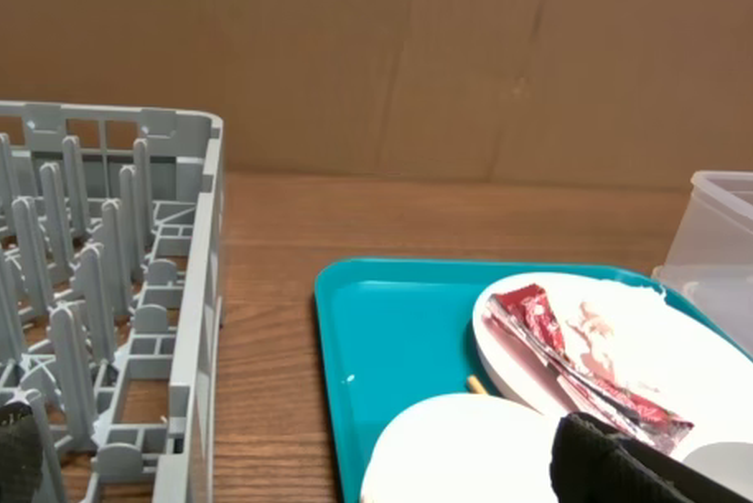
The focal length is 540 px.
How far ahead of the fingertips is the plate at (714, 385), measured along the gripper's pointing direction? I need it in millimetres.
Estimated 205 millimeters.
Compared with the jaws, is the plate at (714, 385) on the left or the right?
The answer is right.
